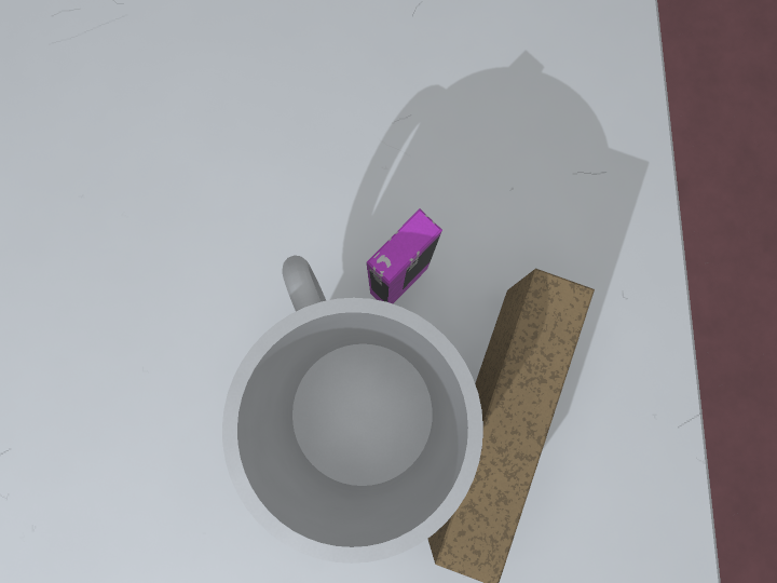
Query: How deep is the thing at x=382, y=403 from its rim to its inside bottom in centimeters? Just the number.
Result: 11.0
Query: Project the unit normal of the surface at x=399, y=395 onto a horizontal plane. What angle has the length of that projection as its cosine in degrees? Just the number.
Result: 90
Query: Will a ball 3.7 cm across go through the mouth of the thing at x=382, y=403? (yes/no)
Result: yes
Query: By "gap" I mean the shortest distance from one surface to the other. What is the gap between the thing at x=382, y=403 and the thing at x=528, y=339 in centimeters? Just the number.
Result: 0.5
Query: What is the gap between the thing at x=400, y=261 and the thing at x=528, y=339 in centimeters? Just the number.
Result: 4.1
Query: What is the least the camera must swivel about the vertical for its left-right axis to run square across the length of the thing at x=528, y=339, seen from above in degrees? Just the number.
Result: 16
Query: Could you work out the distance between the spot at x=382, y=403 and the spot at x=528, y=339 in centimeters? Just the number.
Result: 9.0
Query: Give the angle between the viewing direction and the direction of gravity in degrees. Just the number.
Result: 8
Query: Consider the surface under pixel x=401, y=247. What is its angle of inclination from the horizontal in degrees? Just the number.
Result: 0
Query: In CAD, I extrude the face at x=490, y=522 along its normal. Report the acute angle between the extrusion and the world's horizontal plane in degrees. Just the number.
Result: 90
